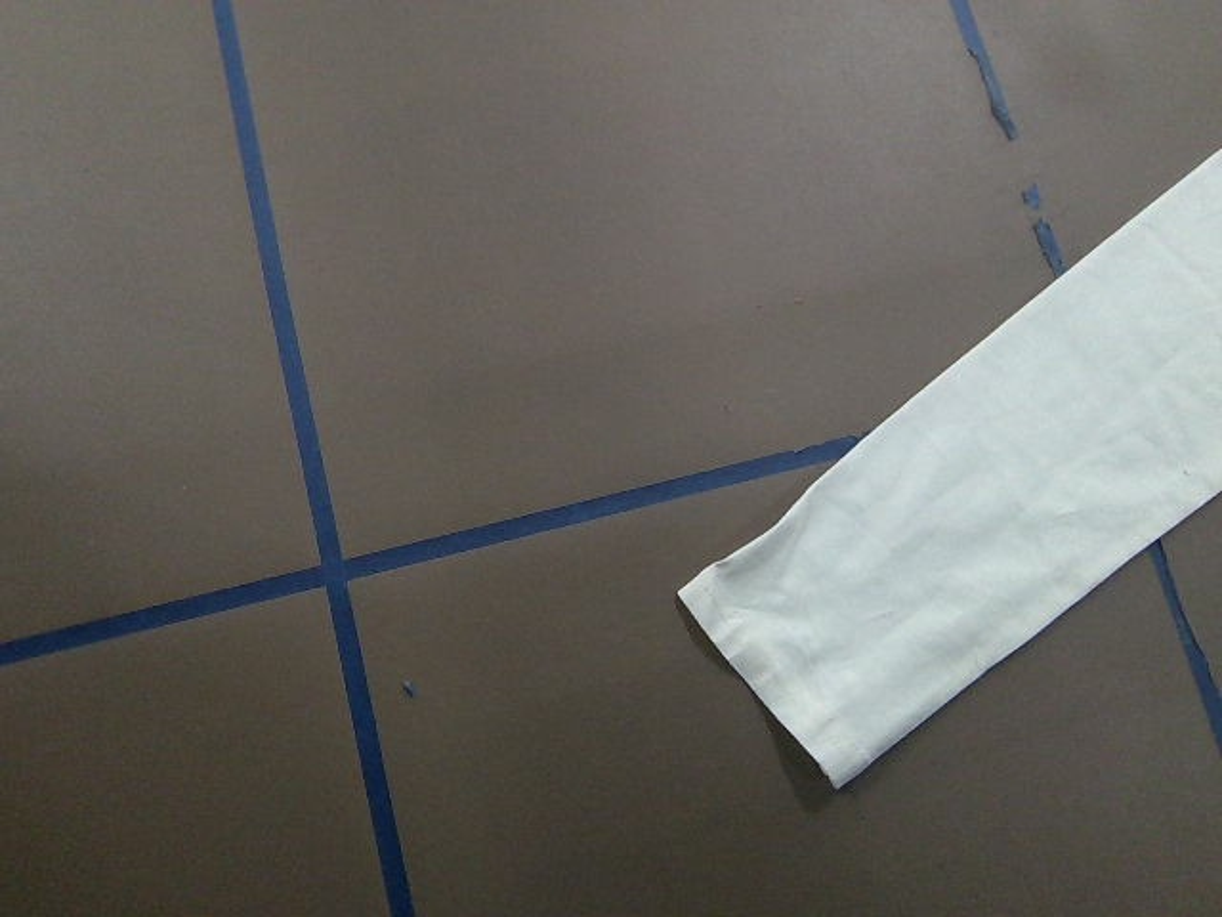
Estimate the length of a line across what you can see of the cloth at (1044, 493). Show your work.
True size ≈ 12.9 cm
Endpoints: (945, 370), (1108, 572)
Apparent size = √((1108 - 945)² + (572 - 370)²) = 260 px
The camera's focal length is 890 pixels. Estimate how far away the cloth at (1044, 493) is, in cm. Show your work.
Distance from the camera = focal length · true size / apparent size = 890 · 12.9 / 260 = 44.2 cm
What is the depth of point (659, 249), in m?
0.46
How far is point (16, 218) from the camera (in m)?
0.44
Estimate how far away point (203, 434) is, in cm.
42.7
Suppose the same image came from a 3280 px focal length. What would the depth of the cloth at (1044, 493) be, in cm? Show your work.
Distance from the camera = focal length · true size / apparent size = 3280 · 12.9 / 260 = 162.7 cm
